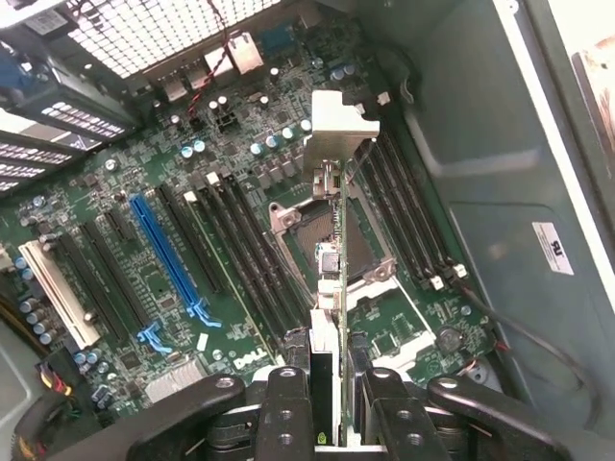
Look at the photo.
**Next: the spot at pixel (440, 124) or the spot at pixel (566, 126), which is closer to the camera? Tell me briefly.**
Should be the spot at pixel (566, 126).

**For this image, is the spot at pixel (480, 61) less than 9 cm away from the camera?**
No

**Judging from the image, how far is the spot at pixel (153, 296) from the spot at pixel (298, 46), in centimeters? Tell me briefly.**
approx 21.8 cm

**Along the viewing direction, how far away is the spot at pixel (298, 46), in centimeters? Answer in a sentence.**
It's about 28.0 cm away.

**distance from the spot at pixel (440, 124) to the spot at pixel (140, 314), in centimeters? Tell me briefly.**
About 25.6 cm apart.

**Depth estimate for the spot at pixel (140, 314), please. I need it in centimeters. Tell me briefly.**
28.5 cm or so.

